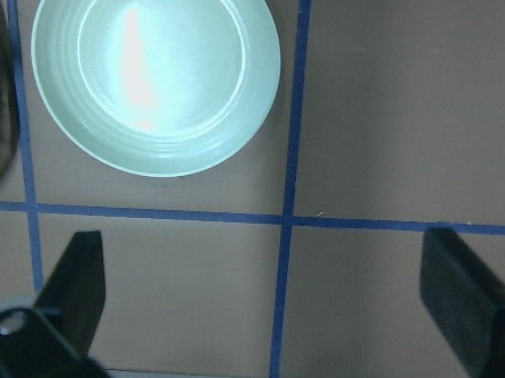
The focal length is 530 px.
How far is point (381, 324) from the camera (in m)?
0.53
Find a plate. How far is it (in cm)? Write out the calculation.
Position in the image: (154, 47)
Opposite edges: (32, 54), (279, 54)
Span in pixels = 279 - 32 = 247 px
Physical span ≈ 19.5 cm
Distance = focal length · physical span / span in pixels = 530 · 19.5 / 247 = 41.8 cm
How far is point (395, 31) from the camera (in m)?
0.43
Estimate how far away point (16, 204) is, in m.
0.49
